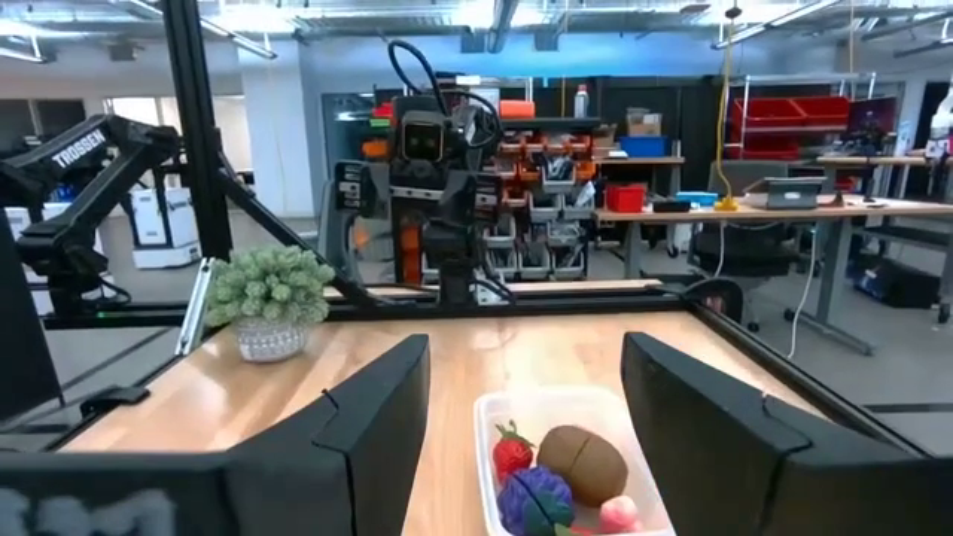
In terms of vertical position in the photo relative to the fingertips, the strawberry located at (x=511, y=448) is further down.
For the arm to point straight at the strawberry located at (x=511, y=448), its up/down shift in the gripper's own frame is 205 mm down.
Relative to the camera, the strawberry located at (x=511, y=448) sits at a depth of 375 mm.
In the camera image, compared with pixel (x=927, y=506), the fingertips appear higher.
